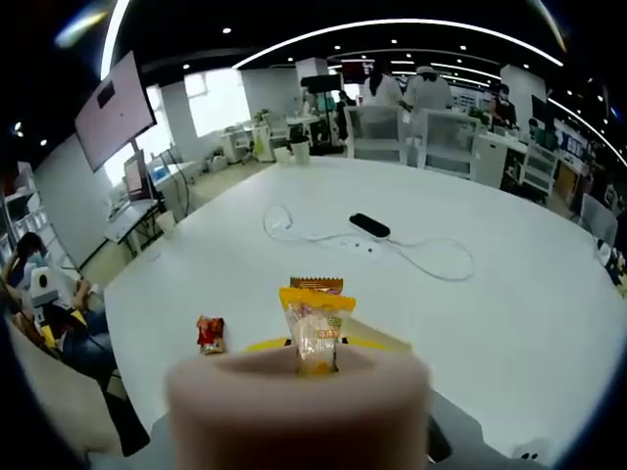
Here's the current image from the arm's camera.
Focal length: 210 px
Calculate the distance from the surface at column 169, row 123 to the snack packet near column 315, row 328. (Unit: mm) Around 5122 mm.
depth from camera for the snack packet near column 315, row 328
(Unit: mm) Around 111 mm.
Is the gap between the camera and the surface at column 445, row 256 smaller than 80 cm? Yes.
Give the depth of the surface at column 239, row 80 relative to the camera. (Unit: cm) Around 385.3 cm.
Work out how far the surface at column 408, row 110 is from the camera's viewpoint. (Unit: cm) Around 130.6 cm.
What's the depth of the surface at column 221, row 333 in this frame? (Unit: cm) Around 31.5 cm.
